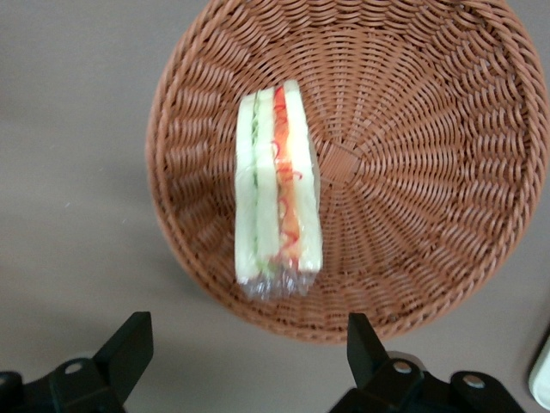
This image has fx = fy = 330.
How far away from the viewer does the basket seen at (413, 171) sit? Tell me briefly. Looks like 28.2 cm.
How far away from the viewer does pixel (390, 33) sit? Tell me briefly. Looks like 25.8 cm.
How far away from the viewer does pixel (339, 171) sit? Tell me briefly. Looks like 28.1 cm.
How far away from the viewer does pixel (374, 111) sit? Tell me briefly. Looks like 26.9 cm.
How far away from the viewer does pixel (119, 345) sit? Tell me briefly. Looks like 11.8 cm.
